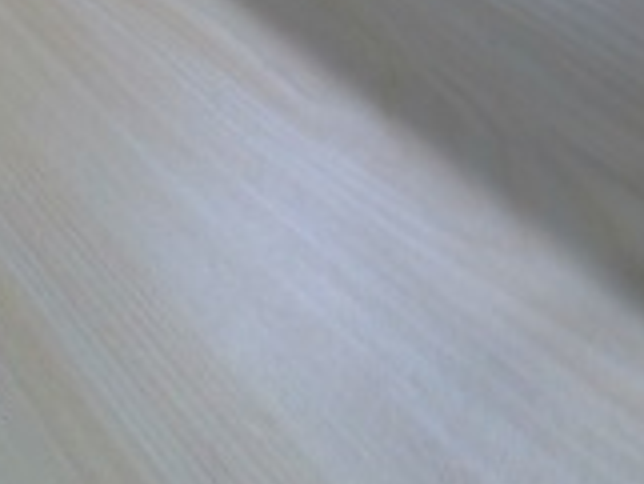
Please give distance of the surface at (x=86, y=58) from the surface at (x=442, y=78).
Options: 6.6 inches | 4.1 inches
4.1 inches
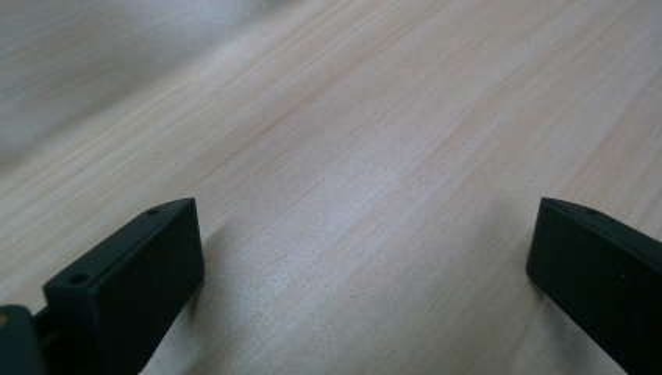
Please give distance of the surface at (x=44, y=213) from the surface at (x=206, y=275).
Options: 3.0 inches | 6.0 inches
3.0 inches
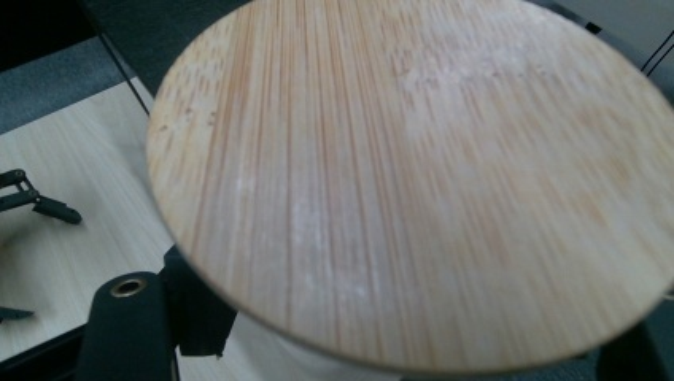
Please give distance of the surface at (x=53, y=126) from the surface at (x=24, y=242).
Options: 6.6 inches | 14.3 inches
6.6 inches
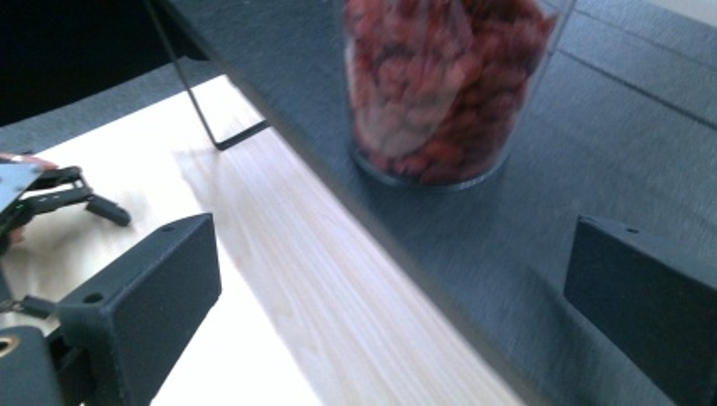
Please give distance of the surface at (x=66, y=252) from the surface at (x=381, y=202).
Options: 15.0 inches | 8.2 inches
15.0 inches
